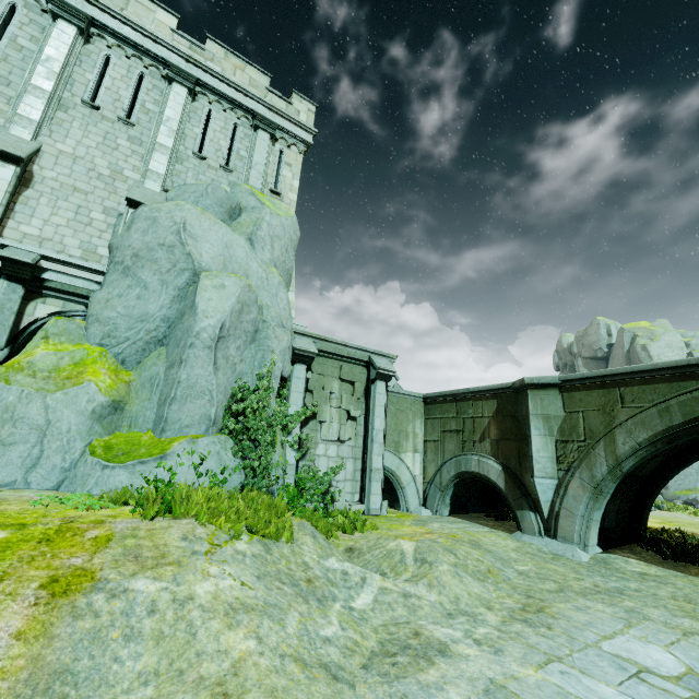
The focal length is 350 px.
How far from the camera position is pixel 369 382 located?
44.7 feet

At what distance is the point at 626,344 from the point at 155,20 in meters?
46.6

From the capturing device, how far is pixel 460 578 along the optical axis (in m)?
6.12

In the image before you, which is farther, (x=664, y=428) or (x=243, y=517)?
(x=664, y=428)

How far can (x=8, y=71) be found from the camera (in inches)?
388

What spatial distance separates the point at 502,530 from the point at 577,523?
2.69 metres

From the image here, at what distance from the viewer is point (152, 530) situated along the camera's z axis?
4660 millimetres

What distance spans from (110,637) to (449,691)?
3306mm

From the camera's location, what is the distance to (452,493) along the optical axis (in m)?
13.6

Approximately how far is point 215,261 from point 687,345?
45219 millimetres

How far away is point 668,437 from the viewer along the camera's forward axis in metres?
8.48

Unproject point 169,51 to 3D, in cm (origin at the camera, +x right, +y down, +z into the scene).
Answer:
(-639, -1058, 1243)

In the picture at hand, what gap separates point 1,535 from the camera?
3.96 m

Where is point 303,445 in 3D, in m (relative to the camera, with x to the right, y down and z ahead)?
(-1.55, 3.18, 11.64)

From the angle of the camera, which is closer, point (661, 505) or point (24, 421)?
point (24, 421)

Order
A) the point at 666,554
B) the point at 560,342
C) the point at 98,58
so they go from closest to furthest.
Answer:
the point at 666,554 → the point at 98,58 → the point at 560,342

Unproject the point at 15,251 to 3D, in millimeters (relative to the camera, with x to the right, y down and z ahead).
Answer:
(-8048, -2358, 8430)

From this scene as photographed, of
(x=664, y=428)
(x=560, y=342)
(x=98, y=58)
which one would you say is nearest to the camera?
(x=664, y=428)

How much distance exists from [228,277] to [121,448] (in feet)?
14.9

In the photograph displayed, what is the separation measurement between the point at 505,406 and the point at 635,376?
12.8 ft

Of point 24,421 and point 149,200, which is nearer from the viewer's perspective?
point 24,421

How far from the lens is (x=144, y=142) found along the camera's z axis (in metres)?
11.5

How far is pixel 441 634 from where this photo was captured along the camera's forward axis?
4699 millimetres
